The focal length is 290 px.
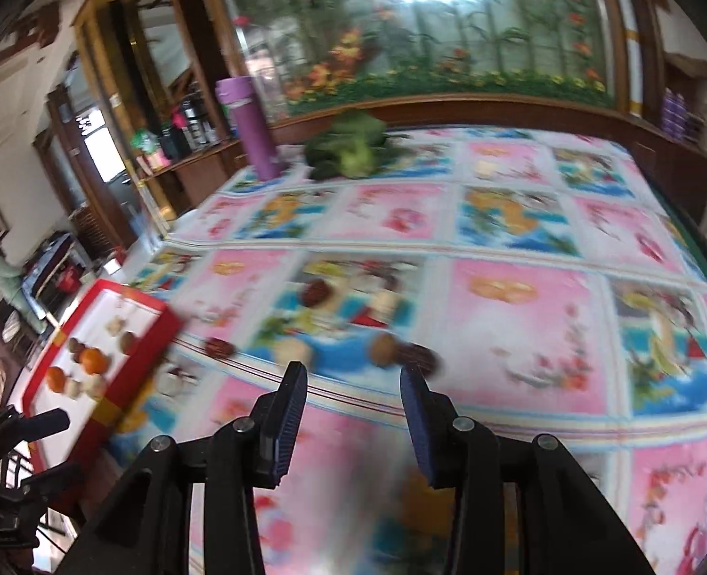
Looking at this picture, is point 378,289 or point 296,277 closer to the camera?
point 378,289

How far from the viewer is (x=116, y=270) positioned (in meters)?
2.453

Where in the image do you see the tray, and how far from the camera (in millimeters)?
(136, 366), 206 millimeters

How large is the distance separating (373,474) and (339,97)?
1.402m

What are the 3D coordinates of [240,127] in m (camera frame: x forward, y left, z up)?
(0.452, 0.210, 0.300)

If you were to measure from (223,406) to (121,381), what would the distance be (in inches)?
4.41

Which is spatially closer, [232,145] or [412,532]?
[412,532]

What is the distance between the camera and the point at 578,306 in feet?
0.566

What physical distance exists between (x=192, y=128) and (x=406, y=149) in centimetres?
166.1

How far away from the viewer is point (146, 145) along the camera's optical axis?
1391 mm

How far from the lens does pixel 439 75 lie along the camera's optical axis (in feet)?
3.145

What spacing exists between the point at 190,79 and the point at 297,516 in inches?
88.93

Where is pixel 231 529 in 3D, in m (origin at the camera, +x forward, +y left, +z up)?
(0.039, 0.025, -0.049)

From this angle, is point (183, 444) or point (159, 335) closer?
point (183, 444)

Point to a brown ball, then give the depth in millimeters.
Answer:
[381, 348], 174 millimeters

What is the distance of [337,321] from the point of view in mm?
222

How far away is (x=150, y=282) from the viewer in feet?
1.139

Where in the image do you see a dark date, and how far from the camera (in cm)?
[418,353], 16.8 cm

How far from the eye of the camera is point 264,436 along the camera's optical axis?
70mm

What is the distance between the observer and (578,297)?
178 millimetres
